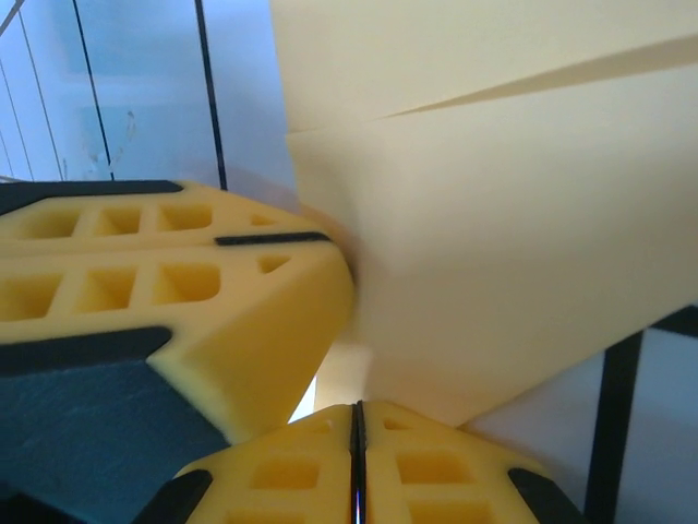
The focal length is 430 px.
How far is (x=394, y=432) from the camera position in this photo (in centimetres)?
7.5

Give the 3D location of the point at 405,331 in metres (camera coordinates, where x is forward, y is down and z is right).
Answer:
(0.082, 0.012, 0.011)

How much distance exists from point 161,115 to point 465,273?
0.379 ft

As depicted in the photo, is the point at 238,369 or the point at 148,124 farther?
the point at 148,124

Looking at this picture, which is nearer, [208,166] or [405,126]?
[405,126]

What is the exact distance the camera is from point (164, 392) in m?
0.060

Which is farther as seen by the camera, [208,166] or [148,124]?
[148,124]

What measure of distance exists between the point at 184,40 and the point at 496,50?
0.093m

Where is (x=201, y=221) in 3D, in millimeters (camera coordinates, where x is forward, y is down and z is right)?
(90, -10, -31)

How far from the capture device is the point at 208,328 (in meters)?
0.061

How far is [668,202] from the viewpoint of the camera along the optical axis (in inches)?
1.86

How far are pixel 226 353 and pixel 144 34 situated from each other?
0.118m

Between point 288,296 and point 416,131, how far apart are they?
0.111ft

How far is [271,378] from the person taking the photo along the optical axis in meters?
0.073

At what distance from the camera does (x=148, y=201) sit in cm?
8.7

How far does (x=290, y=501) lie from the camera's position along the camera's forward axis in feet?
0.189

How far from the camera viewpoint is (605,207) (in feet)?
0.170

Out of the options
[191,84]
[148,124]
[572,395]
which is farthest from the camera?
[148,124]

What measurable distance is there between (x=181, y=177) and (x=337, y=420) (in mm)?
96

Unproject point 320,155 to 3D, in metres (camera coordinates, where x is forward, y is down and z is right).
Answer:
(0.087, -0.022, -0.006)

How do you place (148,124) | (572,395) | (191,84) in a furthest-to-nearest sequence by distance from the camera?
(148,124) → (191,84) → (572,395)

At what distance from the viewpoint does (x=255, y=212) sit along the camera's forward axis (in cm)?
8.8

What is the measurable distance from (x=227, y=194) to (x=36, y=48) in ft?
0.723
